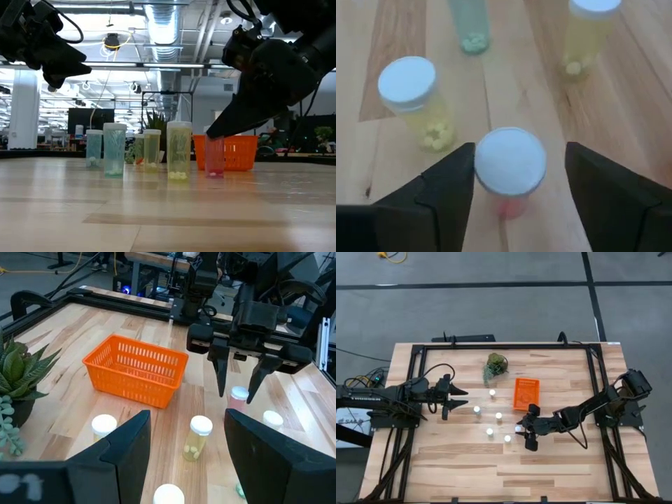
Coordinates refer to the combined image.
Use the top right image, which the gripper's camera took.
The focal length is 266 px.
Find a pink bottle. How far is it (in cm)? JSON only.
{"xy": [510, 169], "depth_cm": 9.3}
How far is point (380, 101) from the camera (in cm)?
18.8
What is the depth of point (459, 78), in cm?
19.4
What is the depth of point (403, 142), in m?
0.170
